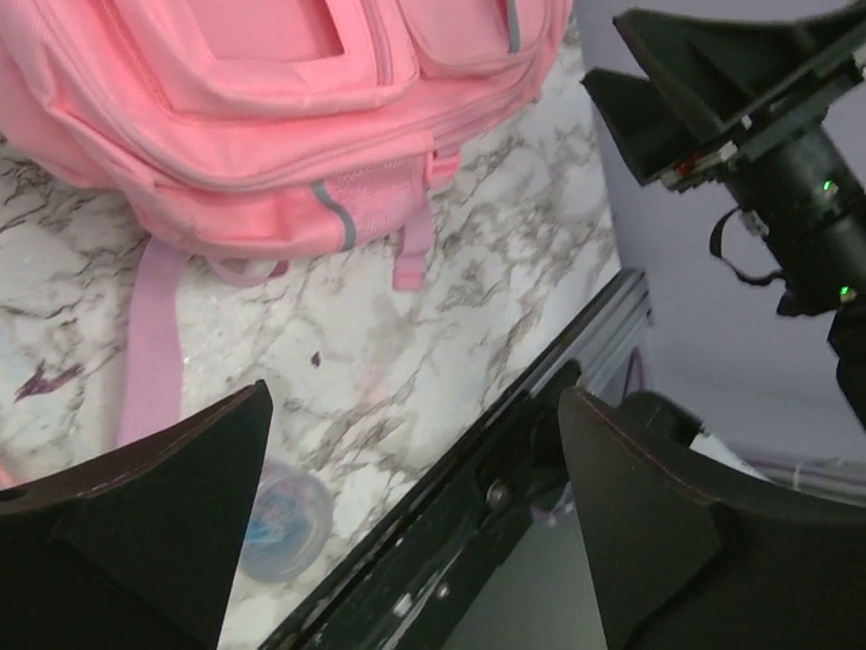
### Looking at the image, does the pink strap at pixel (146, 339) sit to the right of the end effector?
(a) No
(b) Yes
(a)

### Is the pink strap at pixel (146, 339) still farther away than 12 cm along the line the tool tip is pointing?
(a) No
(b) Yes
(a)

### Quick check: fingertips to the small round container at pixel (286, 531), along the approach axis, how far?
1.7 cm

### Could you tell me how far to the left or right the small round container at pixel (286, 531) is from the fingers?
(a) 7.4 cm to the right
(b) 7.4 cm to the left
(b)

